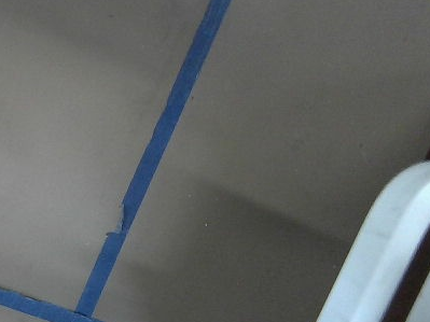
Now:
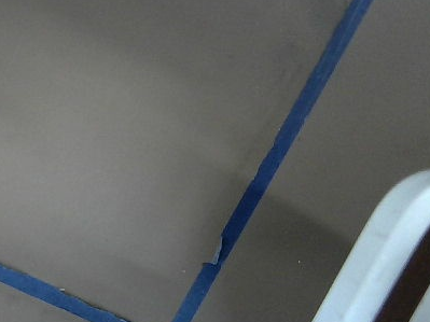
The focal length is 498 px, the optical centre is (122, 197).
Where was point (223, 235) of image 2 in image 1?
[124, 203]
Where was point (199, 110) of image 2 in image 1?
[85, 74]
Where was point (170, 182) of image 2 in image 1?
[63, 152]
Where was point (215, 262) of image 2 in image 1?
[118, 231]
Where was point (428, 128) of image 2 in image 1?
[324, 78]
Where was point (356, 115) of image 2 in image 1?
[248, 70]
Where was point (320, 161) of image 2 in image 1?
[216, 119]
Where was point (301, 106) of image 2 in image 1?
[190, 63]
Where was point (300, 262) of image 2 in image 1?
[207, 224]
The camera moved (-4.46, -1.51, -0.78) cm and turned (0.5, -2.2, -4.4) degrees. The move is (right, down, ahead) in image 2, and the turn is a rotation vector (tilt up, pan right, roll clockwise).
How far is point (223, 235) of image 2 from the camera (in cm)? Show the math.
In image 1: (124, 203)
Lens distortion: small
Without the rotation = (124, 203) rotated by (-0.5, 2.2, 4.4) degrees = (142, 208)
Disparity in x = 142 - 223 = -81 px
Pixels from centre = 142 - 122 = 20 px
Depth = (focal length · move right - pixels from centre · move ahead) / disparity = (498 · (-4.46) - 20 · (-0.78)) / (-81) = (-2221.08 - (-15.6)) / (-81) = -2205.48 / (-81) = 27.2 cm
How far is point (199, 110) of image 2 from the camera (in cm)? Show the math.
In image 1: (85, 74)
Lens distortion: small
Without the rotation = (85, 74) rotated by (-0.5, 2.2, 4.4) degrees = (114, 77)
Disparity in x = 114 - 199 = -85 px
Pixels from centre = 114 - 122 = -8 px
Depth = (focal length · move right - pixels from centre · move ahead) / disparity = (498 · (-4.46) - (-8) · (-0.78)) / (-85) = (-2221.08 - 6.24) / (-85) = -2227.32 / (-85) = 26.2 cm
